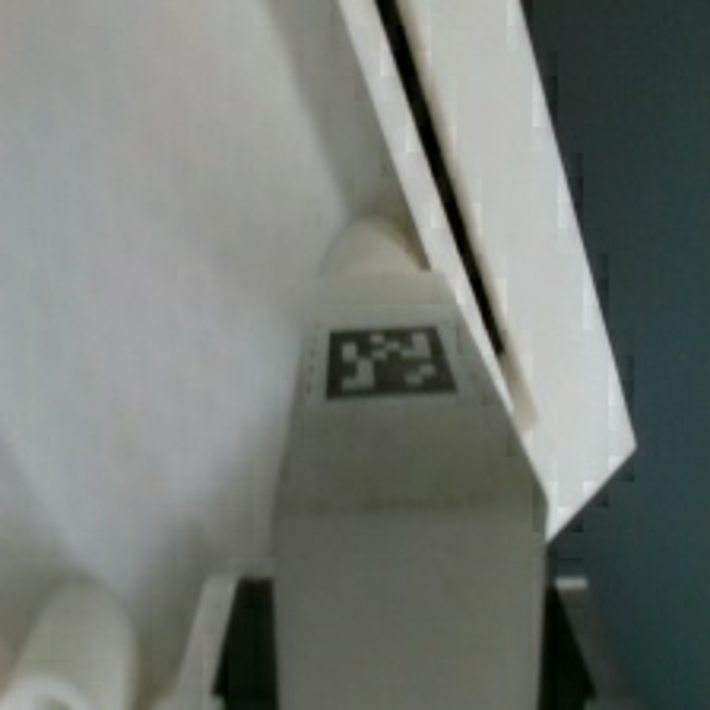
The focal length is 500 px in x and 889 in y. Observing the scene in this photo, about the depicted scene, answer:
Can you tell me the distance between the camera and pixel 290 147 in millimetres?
138

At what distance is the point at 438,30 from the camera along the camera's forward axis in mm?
108

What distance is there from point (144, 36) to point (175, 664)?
112 millimetres

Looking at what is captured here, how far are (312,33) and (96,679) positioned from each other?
11.8cm

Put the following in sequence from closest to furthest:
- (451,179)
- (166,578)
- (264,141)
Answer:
(451,179) → (264,141) → (166,578)

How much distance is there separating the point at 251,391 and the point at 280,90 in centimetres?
5.1

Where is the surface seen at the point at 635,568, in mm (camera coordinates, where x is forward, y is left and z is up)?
(172, -94, -42)

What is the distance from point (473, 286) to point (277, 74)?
0.06 m

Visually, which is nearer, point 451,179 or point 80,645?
point 451,179

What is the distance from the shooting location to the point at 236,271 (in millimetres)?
144

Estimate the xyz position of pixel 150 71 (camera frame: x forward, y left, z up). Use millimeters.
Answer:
(133, 55, 41)

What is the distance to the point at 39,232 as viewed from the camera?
14.0cm

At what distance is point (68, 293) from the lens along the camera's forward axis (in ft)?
0.47

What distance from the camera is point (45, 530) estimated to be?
0.16m

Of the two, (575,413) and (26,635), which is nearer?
(575,413)

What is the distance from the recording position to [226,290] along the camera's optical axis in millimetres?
145

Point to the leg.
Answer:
[397, 508]

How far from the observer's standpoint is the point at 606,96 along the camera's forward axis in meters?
0.14
